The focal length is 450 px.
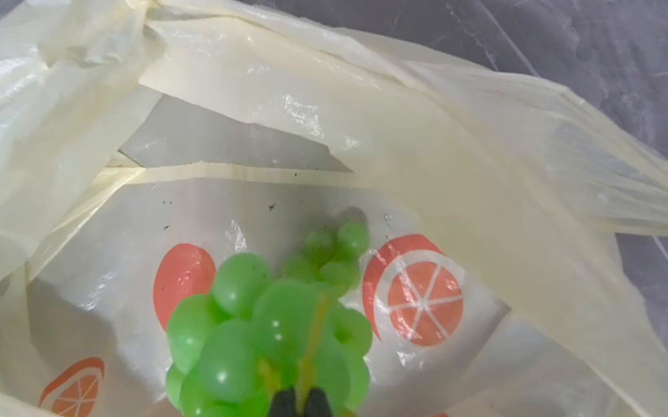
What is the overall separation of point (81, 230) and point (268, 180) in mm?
110

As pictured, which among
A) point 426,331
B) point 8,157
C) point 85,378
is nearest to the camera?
point 8,157

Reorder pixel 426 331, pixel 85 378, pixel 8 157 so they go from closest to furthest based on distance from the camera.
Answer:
1. pixel 8 157
2. pixel 85 378
3. pixel 426 331

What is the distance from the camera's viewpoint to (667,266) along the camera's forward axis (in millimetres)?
296

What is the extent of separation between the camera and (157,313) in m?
0.251

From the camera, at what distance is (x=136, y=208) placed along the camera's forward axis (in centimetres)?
25.0

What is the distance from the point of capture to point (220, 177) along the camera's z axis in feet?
0.841

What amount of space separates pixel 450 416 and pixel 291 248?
111 millimetres

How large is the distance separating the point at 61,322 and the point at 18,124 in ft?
0.437

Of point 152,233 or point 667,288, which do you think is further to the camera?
point 667,288

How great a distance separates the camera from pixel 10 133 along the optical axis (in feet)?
0.480

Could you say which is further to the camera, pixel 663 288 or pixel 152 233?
pixel 663 288

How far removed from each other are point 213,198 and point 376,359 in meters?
0.127

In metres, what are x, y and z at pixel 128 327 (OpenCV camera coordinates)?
(-0.117, 0.063, 0.252)

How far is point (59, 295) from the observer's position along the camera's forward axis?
24.5 cm

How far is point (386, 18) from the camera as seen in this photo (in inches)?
10.64

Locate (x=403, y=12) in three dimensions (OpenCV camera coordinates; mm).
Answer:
(43, -114, 272)

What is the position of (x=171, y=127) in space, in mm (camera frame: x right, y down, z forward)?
(-96, -45, 252)

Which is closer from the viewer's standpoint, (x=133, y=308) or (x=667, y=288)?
(x=133, y=308)

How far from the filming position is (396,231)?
27.2 cm

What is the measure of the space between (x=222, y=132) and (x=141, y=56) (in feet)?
0.293

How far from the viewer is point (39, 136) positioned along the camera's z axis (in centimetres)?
15.8

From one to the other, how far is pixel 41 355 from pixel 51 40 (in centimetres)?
16.4
